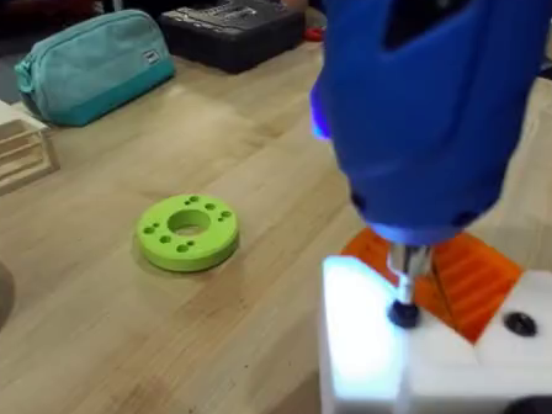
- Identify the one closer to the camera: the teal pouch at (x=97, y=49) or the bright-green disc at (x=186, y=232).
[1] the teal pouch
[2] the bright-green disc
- 2
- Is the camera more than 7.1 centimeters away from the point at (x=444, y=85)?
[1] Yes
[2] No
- 1
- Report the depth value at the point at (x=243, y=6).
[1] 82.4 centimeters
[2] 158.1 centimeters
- 1
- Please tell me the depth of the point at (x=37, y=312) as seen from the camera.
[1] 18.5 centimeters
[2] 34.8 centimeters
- 2
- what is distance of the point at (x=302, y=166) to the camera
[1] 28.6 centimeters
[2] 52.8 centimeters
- 2
